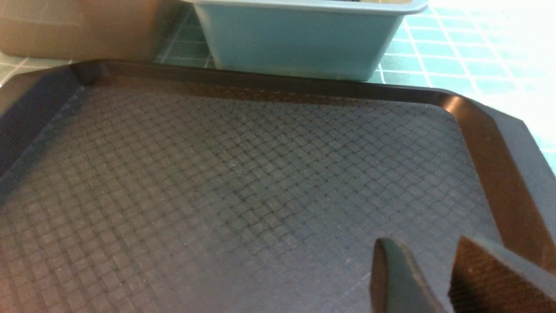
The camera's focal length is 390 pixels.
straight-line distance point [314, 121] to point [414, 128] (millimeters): 92
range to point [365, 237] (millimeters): 272
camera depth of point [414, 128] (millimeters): 362
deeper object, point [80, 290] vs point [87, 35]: point [87, 35]
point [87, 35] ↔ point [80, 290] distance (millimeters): 271
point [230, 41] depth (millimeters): 386
